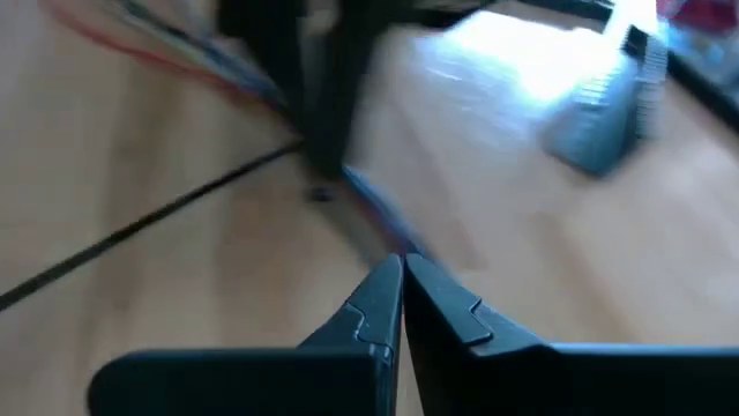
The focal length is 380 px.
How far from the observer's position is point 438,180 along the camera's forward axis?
237mm

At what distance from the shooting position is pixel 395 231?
201 millimetres

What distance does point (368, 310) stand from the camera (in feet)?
0.230

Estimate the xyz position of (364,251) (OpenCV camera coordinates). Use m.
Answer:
(-0.003, 0.021, 0.187)

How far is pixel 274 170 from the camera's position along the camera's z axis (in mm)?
203

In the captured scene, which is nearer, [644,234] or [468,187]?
[468,187]

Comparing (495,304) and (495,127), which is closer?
(495,304)

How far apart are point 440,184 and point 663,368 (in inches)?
8.05

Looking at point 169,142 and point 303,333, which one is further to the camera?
point 169,142

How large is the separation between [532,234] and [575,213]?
5.0 centimetres

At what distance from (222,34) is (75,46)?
128mm

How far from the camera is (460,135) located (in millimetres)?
275

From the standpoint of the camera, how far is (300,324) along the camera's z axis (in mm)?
155

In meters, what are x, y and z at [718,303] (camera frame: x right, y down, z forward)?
(0.229, 0.062, 0.243)

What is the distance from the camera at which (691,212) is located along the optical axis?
30.5cm

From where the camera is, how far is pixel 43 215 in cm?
15.2

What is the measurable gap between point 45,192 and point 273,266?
101mm

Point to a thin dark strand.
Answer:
[147,221]
